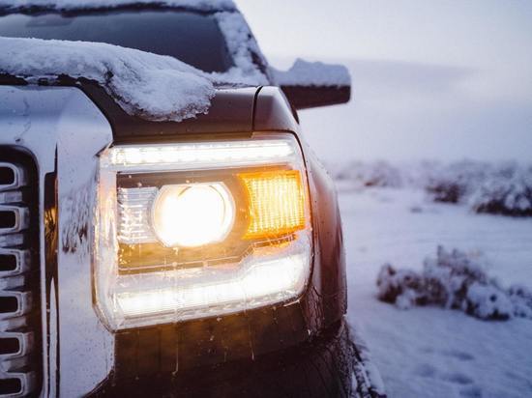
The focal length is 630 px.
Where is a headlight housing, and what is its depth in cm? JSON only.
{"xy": [200, 229], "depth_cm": 96.0}
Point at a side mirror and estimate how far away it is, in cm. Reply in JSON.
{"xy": [314, 84], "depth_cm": 203.4}
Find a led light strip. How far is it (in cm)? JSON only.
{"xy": [198, 155], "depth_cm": 97.0}
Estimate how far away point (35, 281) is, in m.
0.897
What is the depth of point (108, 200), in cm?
92.3
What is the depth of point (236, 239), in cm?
97.8
